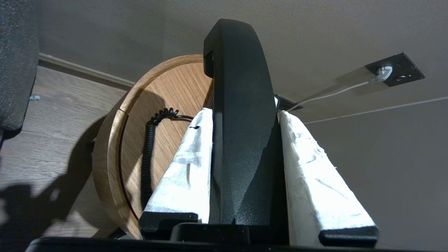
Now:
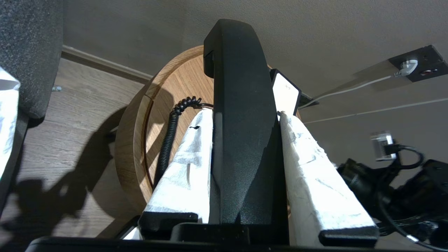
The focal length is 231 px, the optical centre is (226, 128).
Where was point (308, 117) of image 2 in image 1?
hidden
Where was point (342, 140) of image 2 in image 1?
[327, 143]
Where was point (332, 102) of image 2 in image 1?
[316, 106]
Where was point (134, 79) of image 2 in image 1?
[117, 86]
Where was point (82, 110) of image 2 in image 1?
[62, 119]
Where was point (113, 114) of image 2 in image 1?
[95, 123]
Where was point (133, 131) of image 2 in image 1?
[107, 146]
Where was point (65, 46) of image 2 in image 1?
[43, 54]
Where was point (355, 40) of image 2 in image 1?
[333, 47]
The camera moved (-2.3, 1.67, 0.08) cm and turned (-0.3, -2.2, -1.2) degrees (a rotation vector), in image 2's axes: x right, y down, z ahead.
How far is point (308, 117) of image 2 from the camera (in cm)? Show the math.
In image 1: hidden, so can't triangulate
Depth ≈ 116.5 cm
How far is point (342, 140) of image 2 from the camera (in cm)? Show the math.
In image 1: (327, 143)
Lens distortion: small
With the camera's turn undone = (327, 143) rotated by (0.3, 2.2, 1.2) degrees = (337, 144)
Parallax in x = 337 - 342 = -5 px, too small to triangulate
Depth ≈ 107.1 cm
